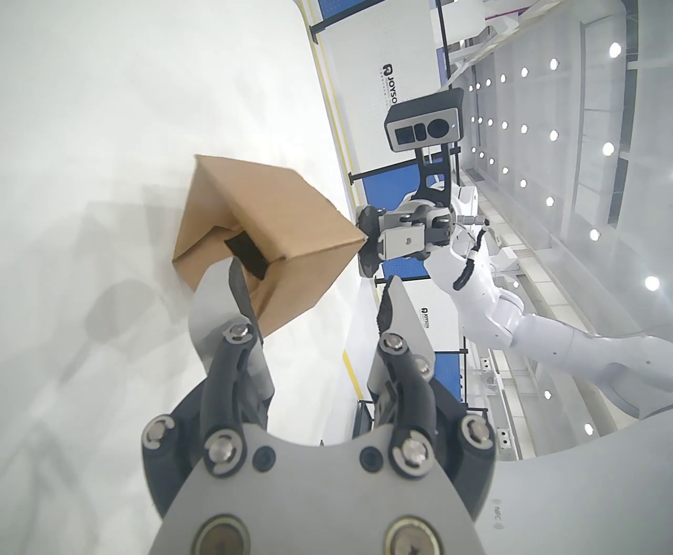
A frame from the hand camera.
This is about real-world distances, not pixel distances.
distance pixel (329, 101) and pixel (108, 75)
Roughly 2.92 metres in a straight line.

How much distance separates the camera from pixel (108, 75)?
It's 0.14 metres away.

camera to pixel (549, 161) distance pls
Somewhere near 4.66 metres.

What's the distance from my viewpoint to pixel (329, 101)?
The depth is 2.49 metres.

